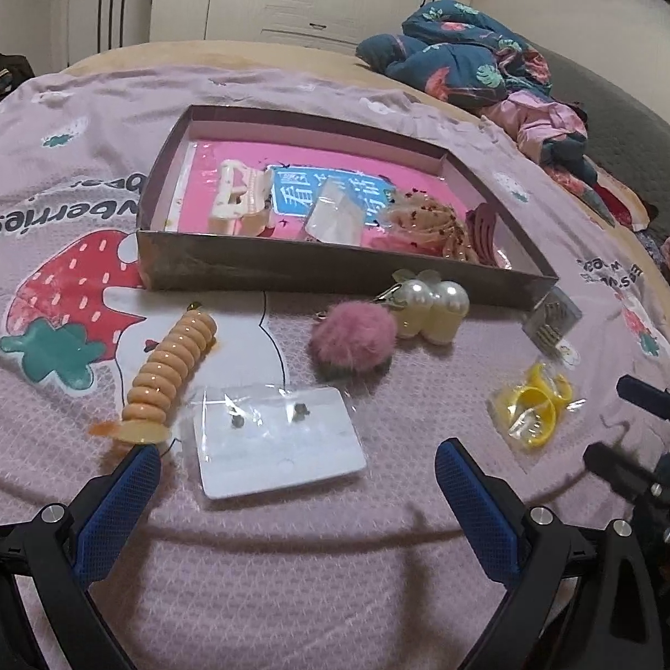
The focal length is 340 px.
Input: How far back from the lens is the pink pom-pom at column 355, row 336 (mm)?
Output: 142 millimeters
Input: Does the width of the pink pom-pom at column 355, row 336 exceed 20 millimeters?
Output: yes
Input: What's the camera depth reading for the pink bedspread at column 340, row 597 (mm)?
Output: 105 millimeters
